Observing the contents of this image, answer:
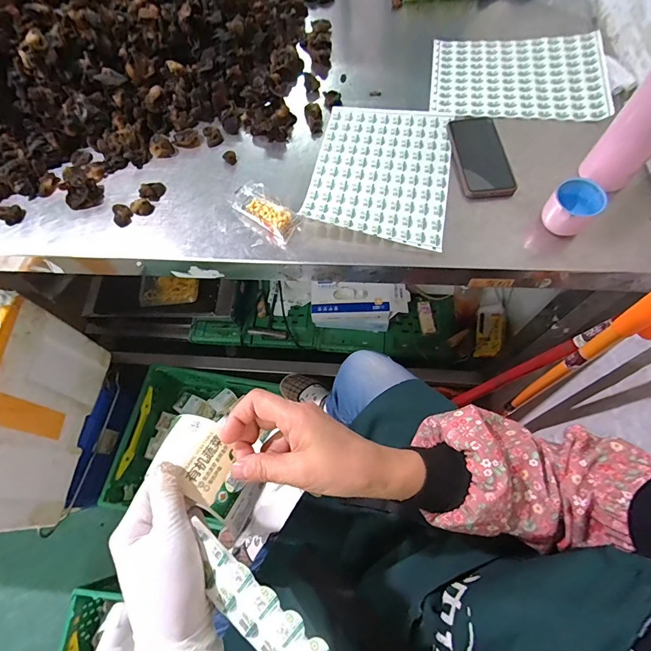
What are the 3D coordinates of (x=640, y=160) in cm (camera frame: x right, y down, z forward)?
(44.2, -23.2, 53.1)

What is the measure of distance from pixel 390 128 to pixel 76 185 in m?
0.52

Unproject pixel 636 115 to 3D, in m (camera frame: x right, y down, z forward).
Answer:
(0.394, -0.265, 0.478)

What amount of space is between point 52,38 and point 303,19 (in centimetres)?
48.3

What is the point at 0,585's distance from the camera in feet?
3.46

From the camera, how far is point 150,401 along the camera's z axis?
110.5 centimetres

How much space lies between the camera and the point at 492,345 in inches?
39.75

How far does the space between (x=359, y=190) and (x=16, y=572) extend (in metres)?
1.48

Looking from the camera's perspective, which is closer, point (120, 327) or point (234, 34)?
point (234, 34)

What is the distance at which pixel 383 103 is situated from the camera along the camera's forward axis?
2.180 feet

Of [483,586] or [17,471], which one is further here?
[17,471]

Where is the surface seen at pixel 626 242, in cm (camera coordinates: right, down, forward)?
(41.1, -11.4, 51.6)

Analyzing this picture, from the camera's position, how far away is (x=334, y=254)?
538 mm

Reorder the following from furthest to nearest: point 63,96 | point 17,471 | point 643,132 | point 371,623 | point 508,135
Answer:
point 17,471 > point 63,96 > point 508,135 > point 643,132 > point 371,623

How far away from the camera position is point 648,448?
0.56 metres

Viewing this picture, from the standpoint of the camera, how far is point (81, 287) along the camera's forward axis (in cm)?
108.5

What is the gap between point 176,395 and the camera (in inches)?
48.16

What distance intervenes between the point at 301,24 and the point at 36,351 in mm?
892

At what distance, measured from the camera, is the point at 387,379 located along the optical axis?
22.45 inches

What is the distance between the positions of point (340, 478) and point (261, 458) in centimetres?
6.4

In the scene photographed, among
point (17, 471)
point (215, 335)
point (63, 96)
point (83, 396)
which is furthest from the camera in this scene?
point (215, 335)

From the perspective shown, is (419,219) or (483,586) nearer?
(483,586)

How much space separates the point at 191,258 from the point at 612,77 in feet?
2.51
